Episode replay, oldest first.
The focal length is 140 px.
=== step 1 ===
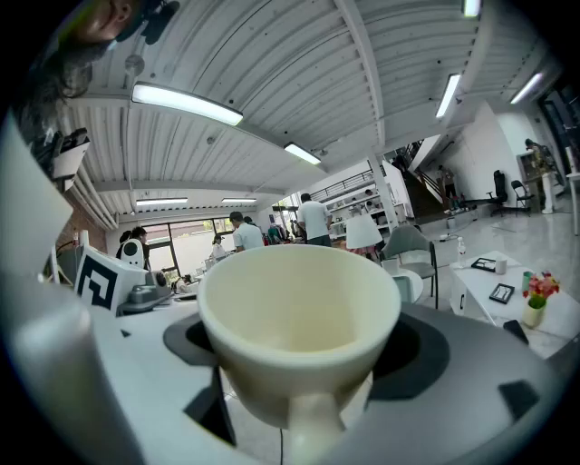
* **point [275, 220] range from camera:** 5.01 m.
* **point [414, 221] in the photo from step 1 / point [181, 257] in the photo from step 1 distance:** 8.22 m.
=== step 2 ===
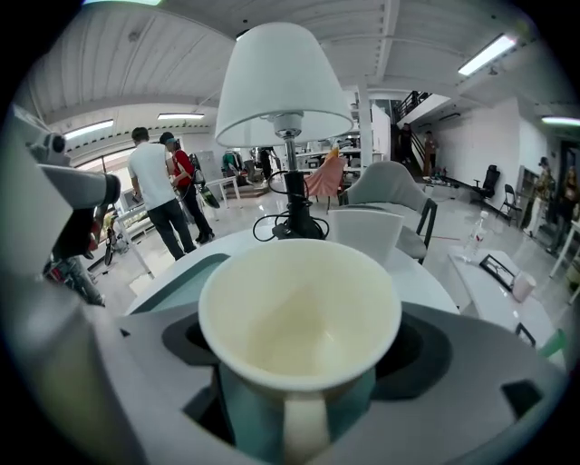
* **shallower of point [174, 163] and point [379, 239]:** Point [379, 239].
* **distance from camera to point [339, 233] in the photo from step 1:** 4.08 m.
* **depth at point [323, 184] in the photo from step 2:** 1.95 m.
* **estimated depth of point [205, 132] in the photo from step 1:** 1.63 m.
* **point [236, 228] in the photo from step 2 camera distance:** 2.13 m.
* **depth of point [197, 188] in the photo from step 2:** 1.56 m.
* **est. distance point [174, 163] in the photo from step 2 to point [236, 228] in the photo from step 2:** 1.27 m.
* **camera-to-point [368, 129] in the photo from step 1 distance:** 2.49 m.
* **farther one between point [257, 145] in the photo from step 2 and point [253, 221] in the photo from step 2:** Point [253, 221] in the photo from step 2.
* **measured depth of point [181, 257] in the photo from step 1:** 3.76 m.
